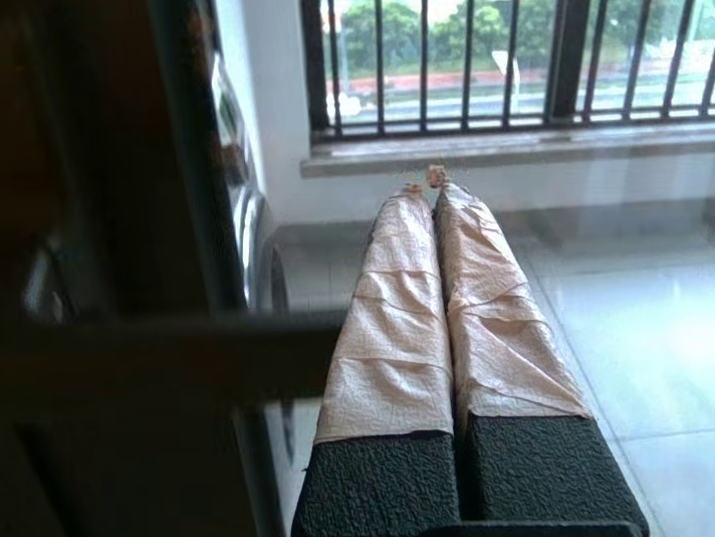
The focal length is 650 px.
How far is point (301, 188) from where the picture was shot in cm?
192.6

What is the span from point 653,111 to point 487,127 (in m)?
0.53

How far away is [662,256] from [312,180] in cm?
106.1

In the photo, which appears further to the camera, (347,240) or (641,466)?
(347,240)

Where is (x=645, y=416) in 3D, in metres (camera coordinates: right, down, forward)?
(0.649, 0.334, 1.457)

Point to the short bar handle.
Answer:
(133,361)

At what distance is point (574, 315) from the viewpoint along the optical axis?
68.17 inches

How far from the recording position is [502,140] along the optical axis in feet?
6.43

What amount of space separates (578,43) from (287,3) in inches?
33.56

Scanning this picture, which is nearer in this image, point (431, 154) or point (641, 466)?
point (641, 466)

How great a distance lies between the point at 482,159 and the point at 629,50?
1.770ft

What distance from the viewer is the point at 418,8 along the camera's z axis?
69.33 inches

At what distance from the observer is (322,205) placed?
1968mm

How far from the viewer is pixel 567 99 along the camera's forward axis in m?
1.95

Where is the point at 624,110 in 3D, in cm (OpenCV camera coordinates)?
(83.1, -49.4, 198.6)

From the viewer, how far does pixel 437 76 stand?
6.198ft

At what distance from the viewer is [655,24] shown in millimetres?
1826
